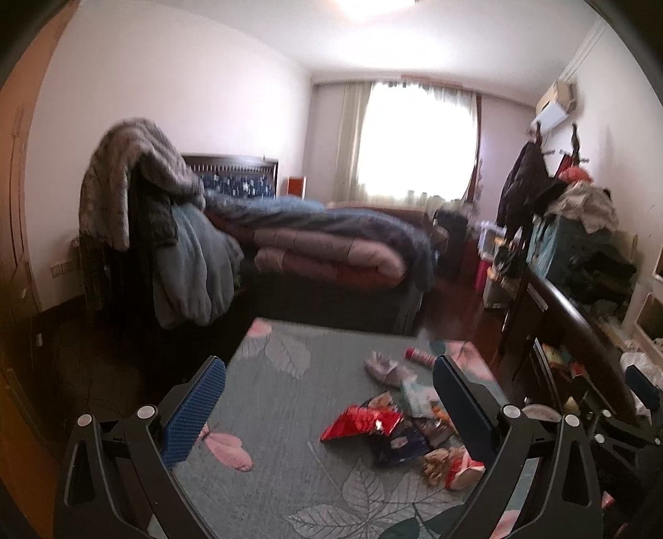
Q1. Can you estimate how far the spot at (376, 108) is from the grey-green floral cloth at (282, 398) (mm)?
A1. 3612 millimetres

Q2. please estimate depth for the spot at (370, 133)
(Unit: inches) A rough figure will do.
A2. 117 inches

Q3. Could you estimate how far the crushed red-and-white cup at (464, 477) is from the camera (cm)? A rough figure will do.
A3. 23 centimetres

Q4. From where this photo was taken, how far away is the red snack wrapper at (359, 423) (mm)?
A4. 310 millimetres

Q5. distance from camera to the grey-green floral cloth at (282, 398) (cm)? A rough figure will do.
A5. 40 centimetres

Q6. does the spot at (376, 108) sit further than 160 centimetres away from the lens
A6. Yes

